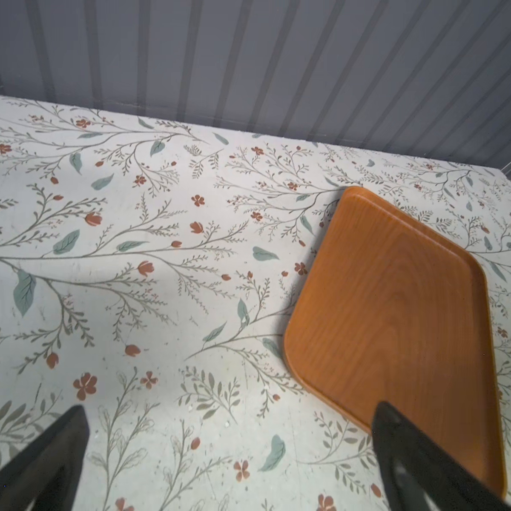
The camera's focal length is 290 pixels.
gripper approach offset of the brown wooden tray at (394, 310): 8.0 inches
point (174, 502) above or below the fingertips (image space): below
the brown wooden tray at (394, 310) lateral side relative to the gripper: right
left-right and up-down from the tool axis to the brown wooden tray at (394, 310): right: 7.5 inches, then down: 4.5 inches
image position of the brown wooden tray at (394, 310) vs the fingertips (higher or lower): higher
